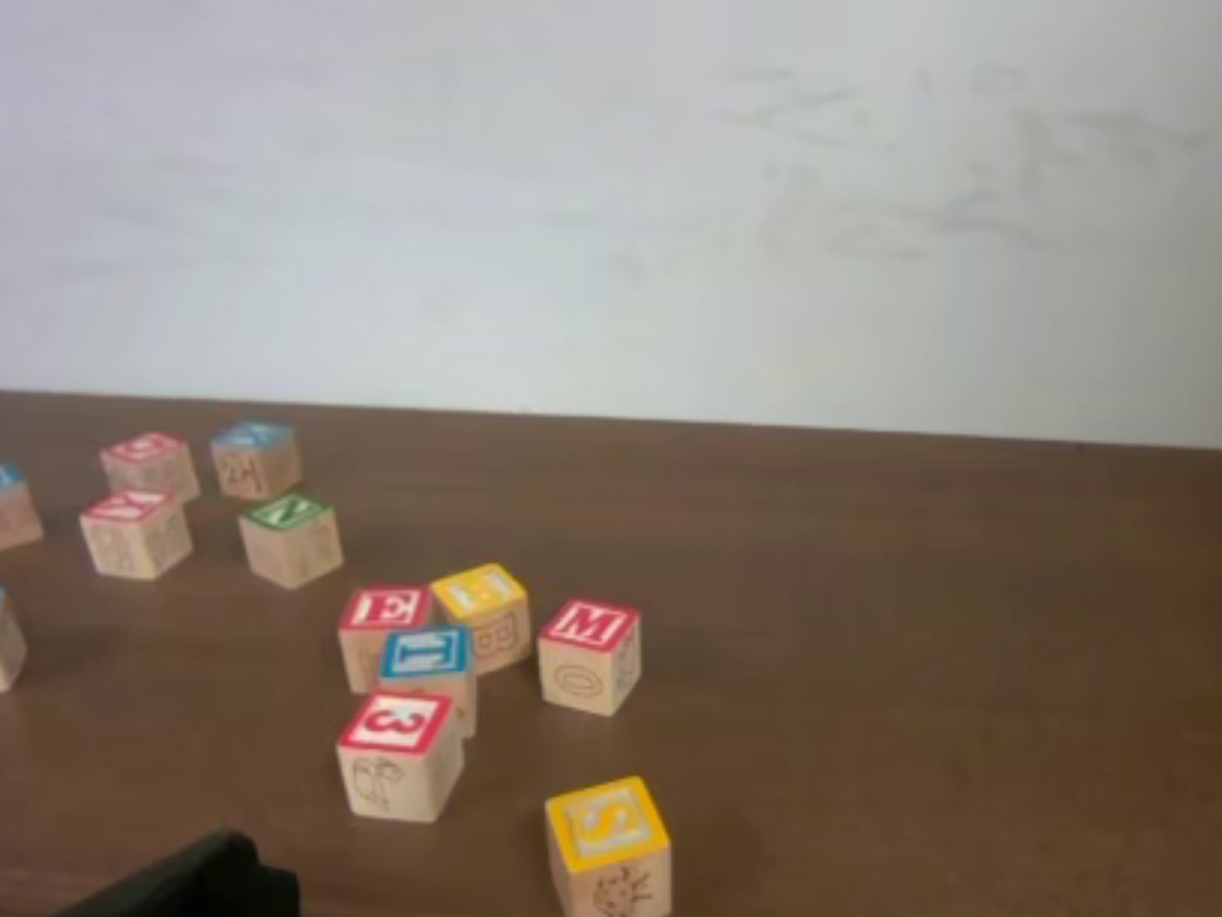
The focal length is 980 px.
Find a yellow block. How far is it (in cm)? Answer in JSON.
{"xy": [603, 819], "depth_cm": 28.8}
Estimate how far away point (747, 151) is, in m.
0.55
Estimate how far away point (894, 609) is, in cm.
44.8
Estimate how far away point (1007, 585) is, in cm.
46.7
